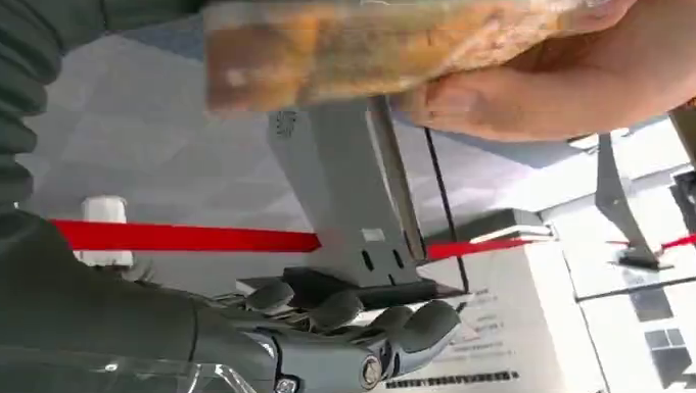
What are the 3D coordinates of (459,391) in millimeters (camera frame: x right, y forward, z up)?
(1292, 5115, -2275)

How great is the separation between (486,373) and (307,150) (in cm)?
471.6

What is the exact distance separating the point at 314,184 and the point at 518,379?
459.9 cm

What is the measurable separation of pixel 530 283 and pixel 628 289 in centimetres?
119.9

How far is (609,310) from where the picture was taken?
16.963 ft

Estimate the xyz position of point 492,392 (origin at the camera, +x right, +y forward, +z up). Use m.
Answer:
(1.589, 4.874, -2.174)

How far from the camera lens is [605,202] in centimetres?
308.3

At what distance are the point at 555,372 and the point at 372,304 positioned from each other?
4463 millimetres

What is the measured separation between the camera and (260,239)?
971mm

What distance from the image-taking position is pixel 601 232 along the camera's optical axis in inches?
207.35

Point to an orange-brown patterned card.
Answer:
(383,46)

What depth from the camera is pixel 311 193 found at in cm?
105.3

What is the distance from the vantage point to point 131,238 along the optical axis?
0.760 metres

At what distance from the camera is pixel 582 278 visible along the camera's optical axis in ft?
17.494

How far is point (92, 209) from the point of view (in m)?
2.545
